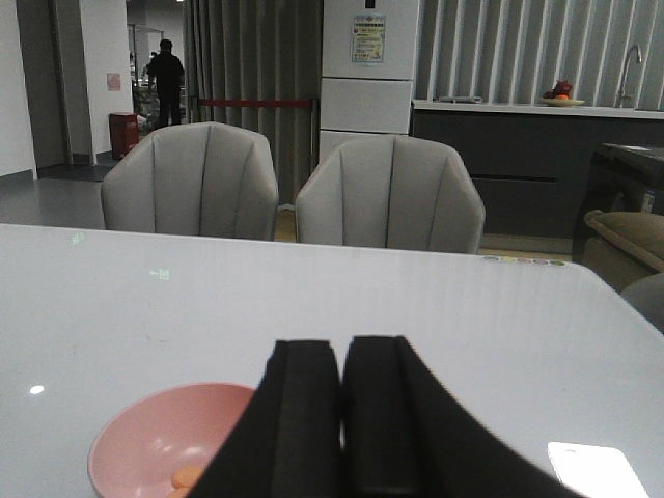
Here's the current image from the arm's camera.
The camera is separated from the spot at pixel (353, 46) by 3.12 meters.
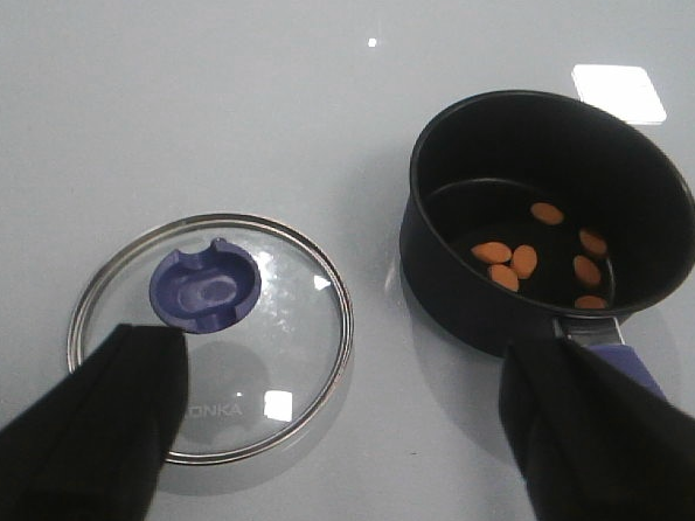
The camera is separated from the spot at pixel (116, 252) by 0.39 meters.
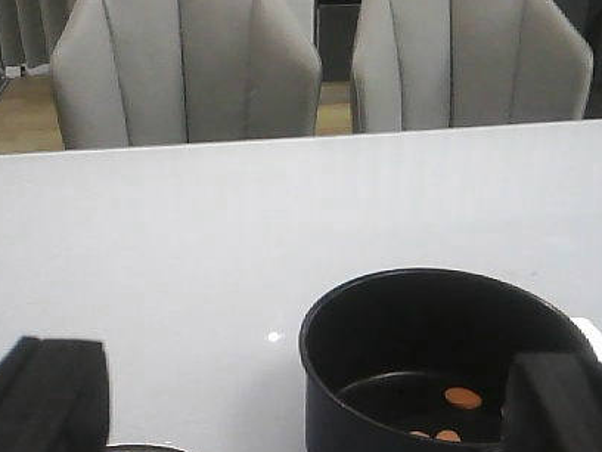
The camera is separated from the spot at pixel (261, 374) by 0.53 meters.
